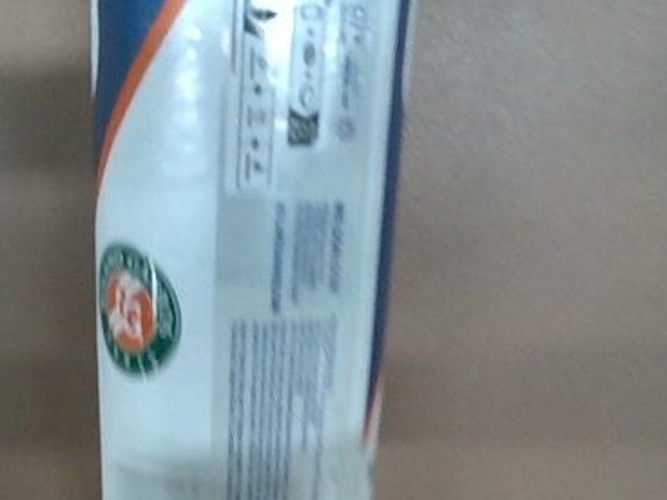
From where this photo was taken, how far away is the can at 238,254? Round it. I'd estimate 13 cm.
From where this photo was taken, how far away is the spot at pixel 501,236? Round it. I'd estimate 21 cm.
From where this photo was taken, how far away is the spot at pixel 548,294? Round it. I'd estimate 22 cm.
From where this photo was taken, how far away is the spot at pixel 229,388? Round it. I'd estimate 14 cm.
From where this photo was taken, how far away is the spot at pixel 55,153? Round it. I'd estimate 20 cm.
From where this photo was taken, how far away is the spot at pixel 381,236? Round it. I'd estimate 15 cm.
